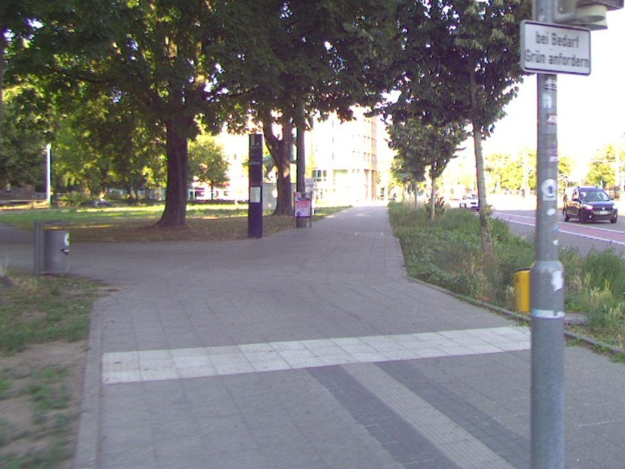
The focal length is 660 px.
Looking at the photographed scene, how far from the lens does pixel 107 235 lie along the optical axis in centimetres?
1804

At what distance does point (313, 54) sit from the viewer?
15.6 meters

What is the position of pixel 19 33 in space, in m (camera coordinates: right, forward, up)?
(-3.55, 8.40, 2.37)

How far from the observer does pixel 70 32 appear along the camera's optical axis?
853 centimetres

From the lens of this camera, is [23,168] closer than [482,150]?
No

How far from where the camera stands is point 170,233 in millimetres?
19153

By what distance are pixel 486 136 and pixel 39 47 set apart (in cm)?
723

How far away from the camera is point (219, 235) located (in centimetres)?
1835

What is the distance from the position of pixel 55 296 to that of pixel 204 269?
10.2ft

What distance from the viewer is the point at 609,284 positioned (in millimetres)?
8874

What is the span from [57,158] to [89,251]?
5492 centimetres

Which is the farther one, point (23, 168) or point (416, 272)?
point (23, 168)

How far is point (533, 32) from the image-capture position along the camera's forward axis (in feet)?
9.46

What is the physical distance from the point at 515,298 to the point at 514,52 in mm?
4575

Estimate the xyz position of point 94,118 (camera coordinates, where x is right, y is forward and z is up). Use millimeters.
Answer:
(-8324, 26449, 4343)

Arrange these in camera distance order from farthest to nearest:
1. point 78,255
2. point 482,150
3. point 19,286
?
point 78,255, point 482,150, point 19,286

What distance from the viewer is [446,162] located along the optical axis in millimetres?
25190

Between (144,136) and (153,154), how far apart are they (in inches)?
40.9

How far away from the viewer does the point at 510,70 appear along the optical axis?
1062 cm

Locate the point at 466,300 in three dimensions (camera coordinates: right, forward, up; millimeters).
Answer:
(2020, 8533, -819)

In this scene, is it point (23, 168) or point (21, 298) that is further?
point (23, 168)

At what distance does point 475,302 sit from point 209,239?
9.97 meters

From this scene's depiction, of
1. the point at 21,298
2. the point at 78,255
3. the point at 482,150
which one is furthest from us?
the point at 78,255
